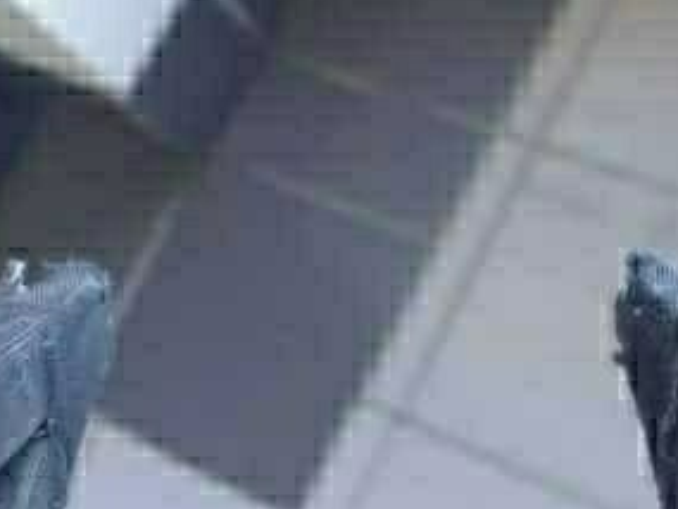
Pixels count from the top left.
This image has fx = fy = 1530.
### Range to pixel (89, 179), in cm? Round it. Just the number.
153

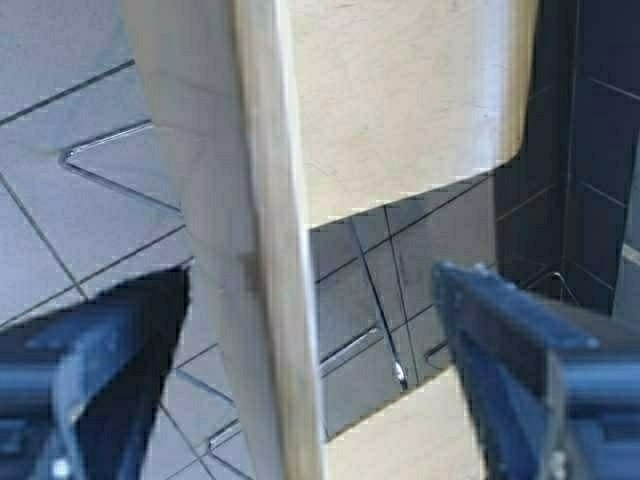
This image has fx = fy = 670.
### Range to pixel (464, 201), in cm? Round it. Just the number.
143

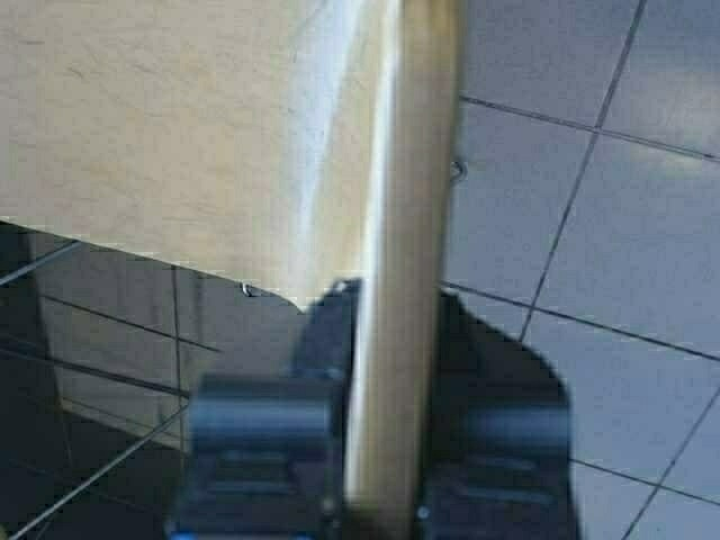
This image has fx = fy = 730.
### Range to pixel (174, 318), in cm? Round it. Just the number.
112

